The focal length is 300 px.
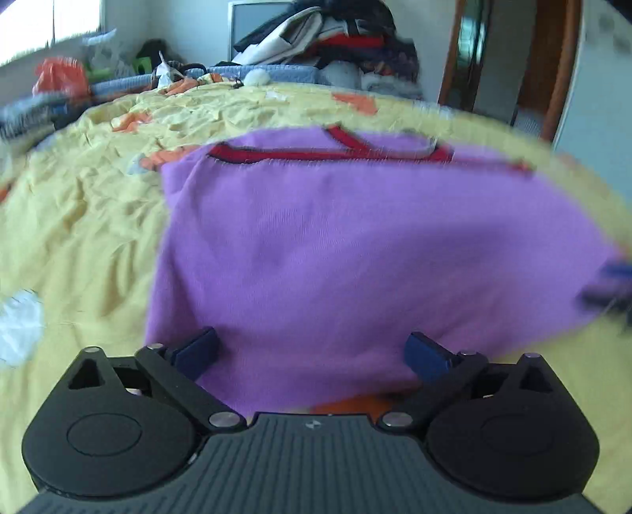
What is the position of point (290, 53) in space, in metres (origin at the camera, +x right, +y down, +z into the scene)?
(-0.133, -1.244, 1.399)

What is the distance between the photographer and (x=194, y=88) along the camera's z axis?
548mm

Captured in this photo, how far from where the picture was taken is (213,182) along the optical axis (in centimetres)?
23.3

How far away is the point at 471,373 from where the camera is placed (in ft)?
0.252

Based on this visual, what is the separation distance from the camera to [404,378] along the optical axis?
125 millimetres

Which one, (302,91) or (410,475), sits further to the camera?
(302,91)

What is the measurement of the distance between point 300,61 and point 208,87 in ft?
4.238

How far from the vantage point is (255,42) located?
150.3cm

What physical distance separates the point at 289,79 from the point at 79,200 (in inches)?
28.76

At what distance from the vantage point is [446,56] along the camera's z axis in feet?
5.585

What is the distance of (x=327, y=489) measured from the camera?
1.56 inches

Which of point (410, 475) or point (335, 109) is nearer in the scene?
point (410, 475)

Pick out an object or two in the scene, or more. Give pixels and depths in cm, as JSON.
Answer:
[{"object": "yellow bedspread", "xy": [79, 221], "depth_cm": 20.6}, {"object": "wooden doorway", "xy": [493, 59], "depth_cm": 244.5}]

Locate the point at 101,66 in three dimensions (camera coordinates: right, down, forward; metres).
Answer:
(-1.526, -1.437, 1.328)

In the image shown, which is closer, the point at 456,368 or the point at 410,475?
the point at 410,475

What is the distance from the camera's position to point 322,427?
60mm

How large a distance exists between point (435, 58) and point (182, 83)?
6.781 feet

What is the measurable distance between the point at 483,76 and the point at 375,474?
415.3 cm
